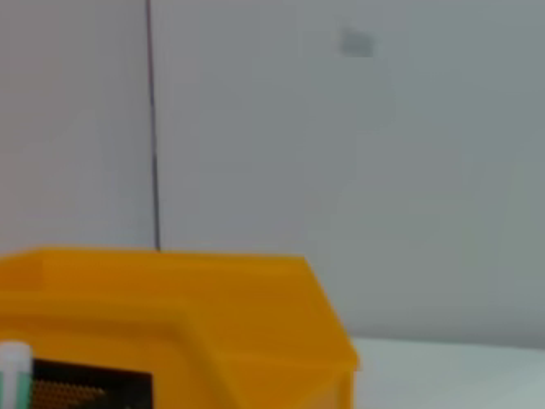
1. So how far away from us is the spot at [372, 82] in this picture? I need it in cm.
86.3
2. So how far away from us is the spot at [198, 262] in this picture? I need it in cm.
59.7
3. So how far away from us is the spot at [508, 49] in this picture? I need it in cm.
82.2
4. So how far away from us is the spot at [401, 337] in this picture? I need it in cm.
88.4
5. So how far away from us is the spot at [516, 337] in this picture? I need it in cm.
84.8
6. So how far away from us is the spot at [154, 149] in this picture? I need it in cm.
94.0
